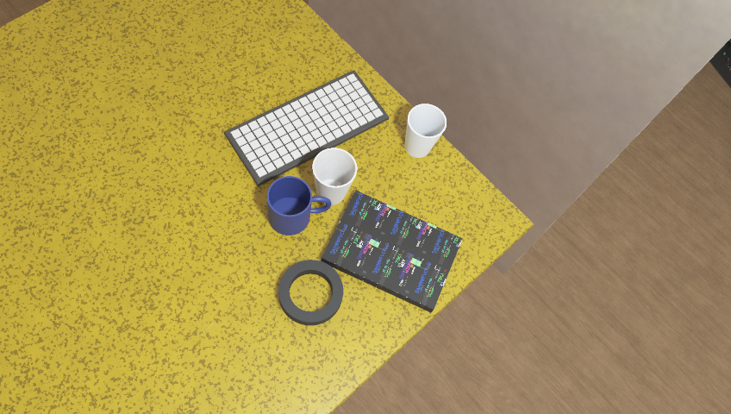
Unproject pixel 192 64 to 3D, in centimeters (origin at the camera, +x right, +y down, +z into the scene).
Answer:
(-35.1, -29.0, 135.9)

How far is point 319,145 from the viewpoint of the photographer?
129.7cm

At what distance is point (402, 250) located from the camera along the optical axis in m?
1.22

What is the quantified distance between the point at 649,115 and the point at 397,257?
598 millimetres

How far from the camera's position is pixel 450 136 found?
196.9cm

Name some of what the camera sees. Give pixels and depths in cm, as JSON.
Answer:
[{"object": "book", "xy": [392, 251], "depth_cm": 121.8}, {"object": "keyboard", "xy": [305, 127], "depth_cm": 131.3}, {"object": "cup", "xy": [426, 126], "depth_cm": 131.9}]

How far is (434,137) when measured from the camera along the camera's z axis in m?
1.24

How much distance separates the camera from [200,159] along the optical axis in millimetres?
1273

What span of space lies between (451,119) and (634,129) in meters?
0.60

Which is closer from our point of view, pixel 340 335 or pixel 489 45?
pixel 340 335

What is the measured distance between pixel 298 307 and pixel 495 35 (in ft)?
2.63

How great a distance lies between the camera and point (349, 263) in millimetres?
1198

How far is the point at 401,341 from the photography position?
1176 millimetres

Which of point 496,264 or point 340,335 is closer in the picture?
point 340,335

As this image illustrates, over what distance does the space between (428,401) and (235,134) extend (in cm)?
114.6

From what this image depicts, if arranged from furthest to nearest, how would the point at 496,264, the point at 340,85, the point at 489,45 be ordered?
1. the point at 496,264
2. the point at 489,45
3. the point at 340,85

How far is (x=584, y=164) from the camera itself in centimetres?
159.0

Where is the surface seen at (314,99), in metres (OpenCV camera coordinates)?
(-0.103, -0.215, 1.338)
